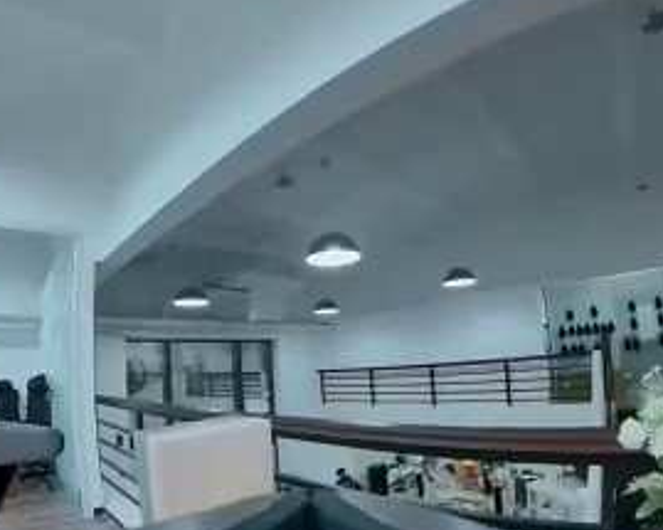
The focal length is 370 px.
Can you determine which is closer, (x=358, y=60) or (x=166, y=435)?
(x=166, y=435)

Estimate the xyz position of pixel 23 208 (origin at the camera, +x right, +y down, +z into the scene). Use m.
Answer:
(-2.416, -0.505, 2.429)

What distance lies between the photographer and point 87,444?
2400 mm

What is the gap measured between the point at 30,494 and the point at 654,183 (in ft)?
27.549

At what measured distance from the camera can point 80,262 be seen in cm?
269.4

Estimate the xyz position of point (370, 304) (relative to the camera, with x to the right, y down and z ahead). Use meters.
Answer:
(0.730, 0.725, 6.806)

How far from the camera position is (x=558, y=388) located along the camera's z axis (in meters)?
5.118

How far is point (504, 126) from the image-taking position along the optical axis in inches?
137.56

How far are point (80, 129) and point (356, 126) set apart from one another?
248.3 cm

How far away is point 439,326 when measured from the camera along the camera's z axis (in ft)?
20.820

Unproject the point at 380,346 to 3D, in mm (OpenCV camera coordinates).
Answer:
(958, 1564, 7015)

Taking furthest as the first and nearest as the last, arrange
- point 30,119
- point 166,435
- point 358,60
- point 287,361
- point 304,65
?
point 287,361, point 30,119, point 304,65, point 358,60, point 166,435

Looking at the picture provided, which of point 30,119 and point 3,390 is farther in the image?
point 3,390

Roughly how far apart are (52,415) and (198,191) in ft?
9.835

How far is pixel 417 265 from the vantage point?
6.385 meters

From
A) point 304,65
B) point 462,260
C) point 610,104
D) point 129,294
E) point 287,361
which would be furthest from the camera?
point 287,361

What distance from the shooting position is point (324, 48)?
1.300 metres

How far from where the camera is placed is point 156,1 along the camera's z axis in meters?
2.075

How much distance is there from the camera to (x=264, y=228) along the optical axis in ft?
17.932

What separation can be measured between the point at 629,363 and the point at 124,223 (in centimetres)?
692.5

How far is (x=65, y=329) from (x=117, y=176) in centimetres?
137.1

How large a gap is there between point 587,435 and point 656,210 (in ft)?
17.727

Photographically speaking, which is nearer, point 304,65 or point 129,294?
point 304,65
